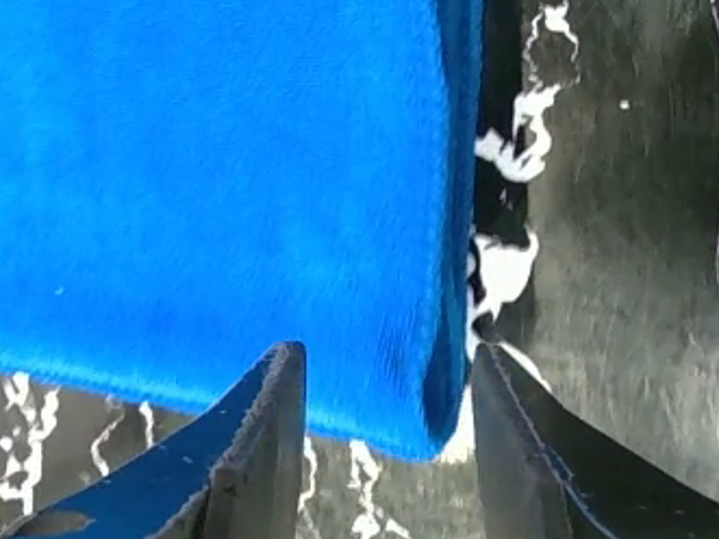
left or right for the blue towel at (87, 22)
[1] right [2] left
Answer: 2
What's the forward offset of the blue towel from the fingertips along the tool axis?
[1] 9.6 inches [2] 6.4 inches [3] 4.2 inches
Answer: 3
